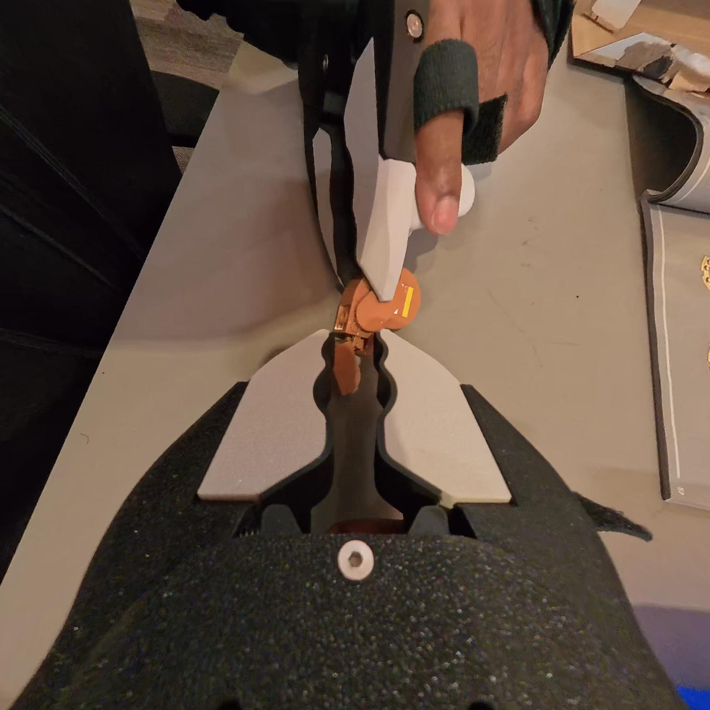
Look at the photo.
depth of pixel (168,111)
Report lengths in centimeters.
32cm
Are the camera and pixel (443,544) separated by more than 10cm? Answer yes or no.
no
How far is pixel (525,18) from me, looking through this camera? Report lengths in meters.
0.13m
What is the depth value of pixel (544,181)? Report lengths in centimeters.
21cm
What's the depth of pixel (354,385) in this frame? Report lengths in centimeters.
15cm
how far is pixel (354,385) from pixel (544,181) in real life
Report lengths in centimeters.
20cm
